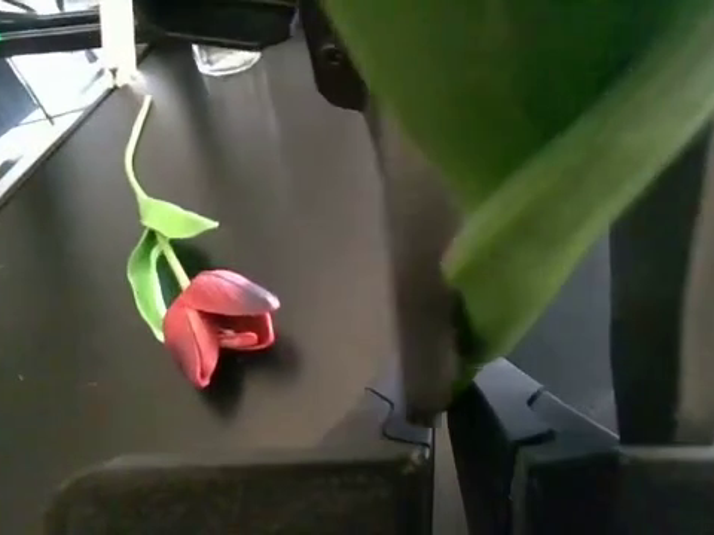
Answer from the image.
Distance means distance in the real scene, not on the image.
pixel (476, 491) ↔ pixel (52, 269) distance	296 mm.
camera depth of pixel (491, 379)	77 mm.
spatial distance pixel (100, 63) to pixel (139, 37)	47 mm.
pixel (139, 37) distance to camera	522 mm.
pixel (476, 491)/pixel (52, 269) farther from lens	Pixel (52, 269).
